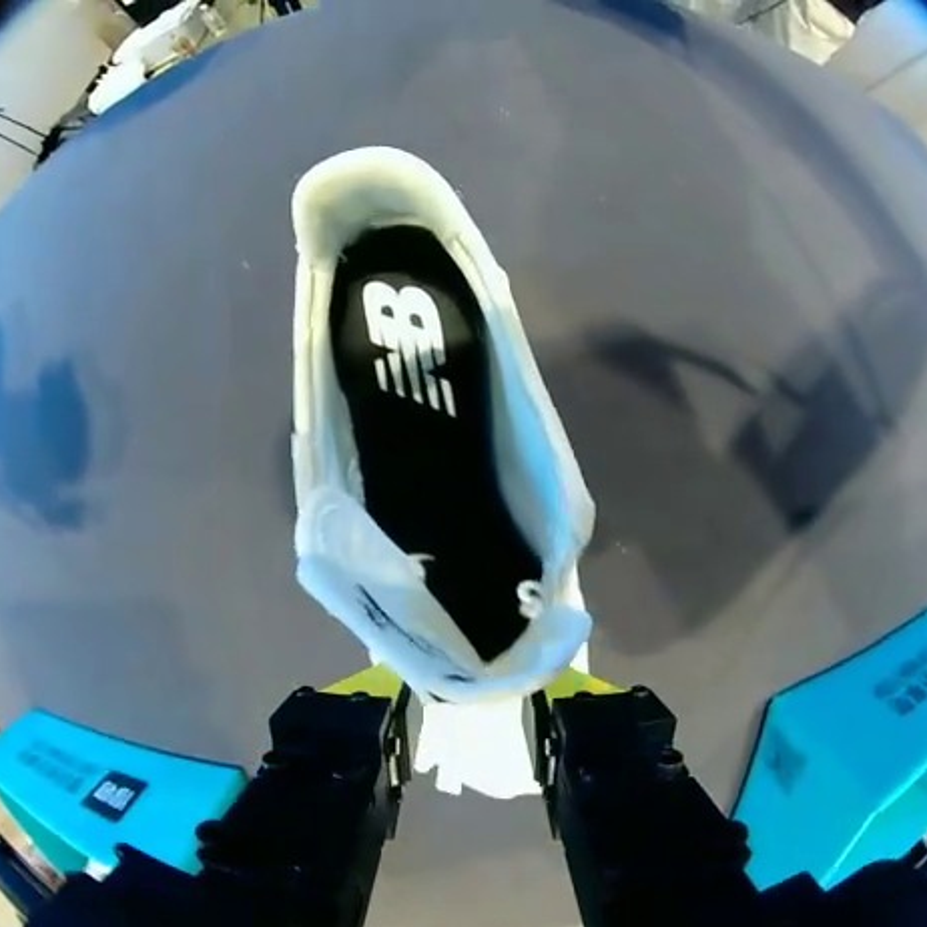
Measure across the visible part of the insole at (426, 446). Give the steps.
True size ~ 5.6 cm
Opposite edges: (361, 462), (490, 432)
Size in the image = sqrt((490 - 361)**2 + (462 - 432)**2) = 132 px
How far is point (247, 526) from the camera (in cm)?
21.7
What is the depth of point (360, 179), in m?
0.09
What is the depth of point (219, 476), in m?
0.21
